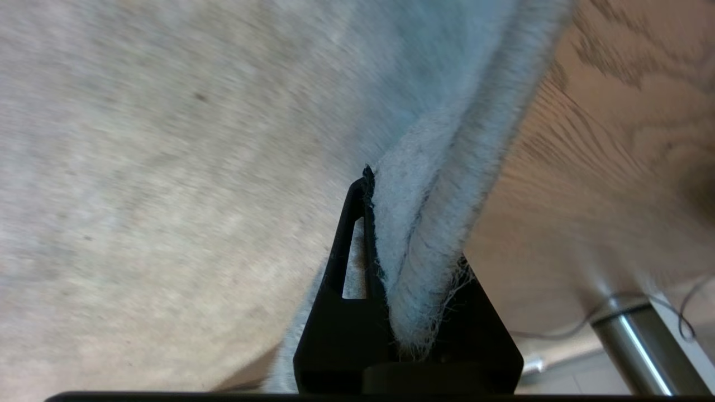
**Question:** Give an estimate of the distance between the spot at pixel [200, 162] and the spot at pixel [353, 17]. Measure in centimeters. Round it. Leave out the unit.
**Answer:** 14

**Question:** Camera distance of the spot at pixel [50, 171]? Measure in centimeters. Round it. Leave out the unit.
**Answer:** 22

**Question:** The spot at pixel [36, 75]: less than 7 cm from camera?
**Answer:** nope

